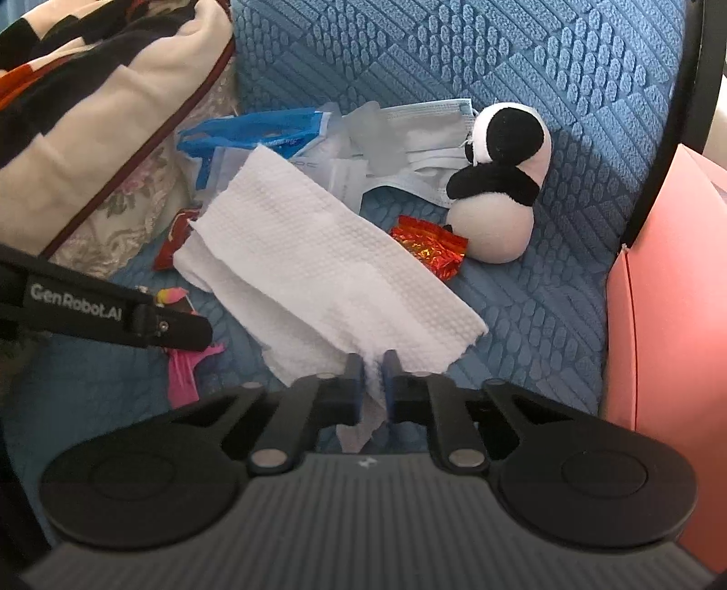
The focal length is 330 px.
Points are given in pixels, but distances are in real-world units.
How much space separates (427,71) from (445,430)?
0.251 m

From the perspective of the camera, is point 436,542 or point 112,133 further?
point 112,133

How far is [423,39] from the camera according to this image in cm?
20.3

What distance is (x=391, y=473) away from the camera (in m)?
0.052

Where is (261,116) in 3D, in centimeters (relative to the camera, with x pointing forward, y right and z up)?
(23.3, -8.5, 12.9)

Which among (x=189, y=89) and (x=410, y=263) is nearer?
(x=410, y=263)

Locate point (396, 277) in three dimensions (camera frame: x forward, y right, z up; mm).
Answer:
(173, 13, 1)

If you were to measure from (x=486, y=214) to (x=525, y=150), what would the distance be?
0.048 meters

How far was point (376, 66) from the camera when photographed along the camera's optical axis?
0.237 m

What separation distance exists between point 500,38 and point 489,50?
0.044 ft

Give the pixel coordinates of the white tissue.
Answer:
[318, 277]

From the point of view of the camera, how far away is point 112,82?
0.175 meters

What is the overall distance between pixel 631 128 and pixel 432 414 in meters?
0.229

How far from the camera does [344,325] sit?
15.8cm

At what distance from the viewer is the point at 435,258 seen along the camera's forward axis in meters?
0.209

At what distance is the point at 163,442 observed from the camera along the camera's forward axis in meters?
0.053

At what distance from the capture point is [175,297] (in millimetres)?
172

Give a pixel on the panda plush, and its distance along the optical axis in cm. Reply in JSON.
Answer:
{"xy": [500, 182], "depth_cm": 18.7}

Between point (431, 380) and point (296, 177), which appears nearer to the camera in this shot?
point (431, 380)
